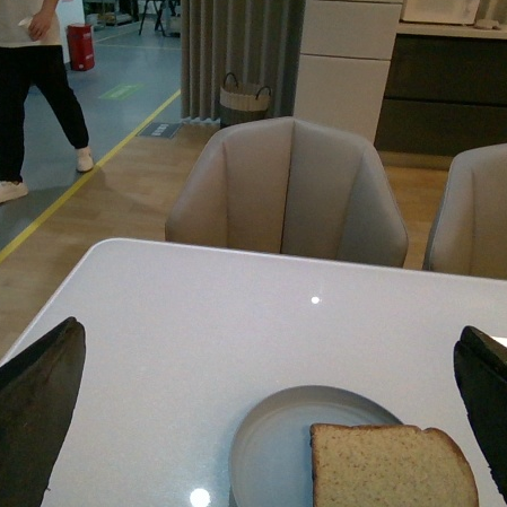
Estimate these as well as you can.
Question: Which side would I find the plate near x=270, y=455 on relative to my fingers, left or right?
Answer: Easy: right.

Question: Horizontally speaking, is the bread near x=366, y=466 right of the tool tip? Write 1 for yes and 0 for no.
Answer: 1

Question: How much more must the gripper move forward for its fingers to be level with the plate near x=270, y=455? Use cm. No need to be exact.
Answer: 21 cm more.

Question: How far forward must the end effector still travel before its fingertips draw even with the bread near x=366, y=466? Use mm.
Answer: Roughly 179 mm.

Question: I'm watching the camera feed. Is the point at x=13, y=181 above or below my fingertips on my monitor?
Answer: In the image, the point at x=13, y=181 is above the fingertips.

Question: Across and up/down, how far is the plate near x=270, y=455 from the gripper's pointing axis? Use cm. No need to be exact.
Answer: Aligning the claw with the plate near x=270, y=455 in the tool frame takes 4 cm right and 35 cm down.

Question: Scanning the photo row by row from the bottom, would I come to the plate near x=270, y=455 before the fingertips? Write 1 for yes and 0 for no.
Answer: 1.

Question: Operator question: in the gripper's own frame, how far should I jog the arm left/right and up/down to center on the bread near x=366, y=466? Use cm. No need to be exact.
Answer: Move the gripper 12 cm right and 32 cm down.

